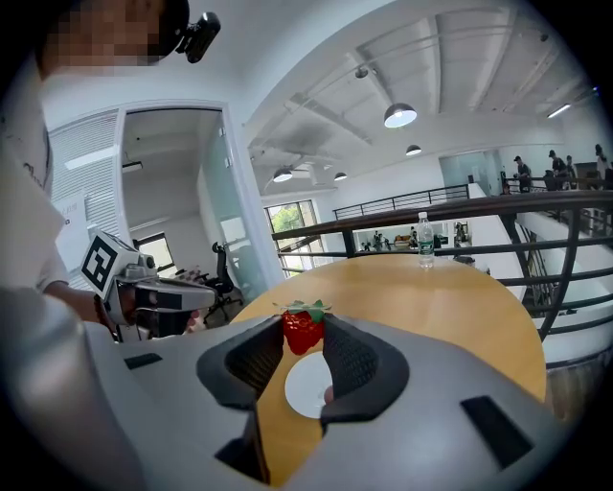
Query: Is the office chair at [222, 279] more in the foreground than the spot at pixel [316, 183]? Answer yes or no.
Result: yes
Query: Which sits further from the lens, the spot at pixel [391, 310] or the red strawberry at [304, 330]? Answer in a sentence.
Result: The spot at pixel [391, 310], it's more distant.
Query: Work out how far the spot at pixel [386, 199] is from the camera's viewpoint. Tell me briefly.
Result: Close to 5.44 metres.
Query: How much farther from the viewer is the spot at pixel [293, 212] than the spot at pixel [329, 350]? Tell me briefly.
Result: Around 5.84 metres, I think.
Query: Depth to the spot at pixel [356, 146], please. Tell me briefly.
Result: Roughly 5.15 metres.
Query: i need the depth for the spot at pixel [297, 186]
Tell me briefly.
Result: Maybe 5.41 metres.
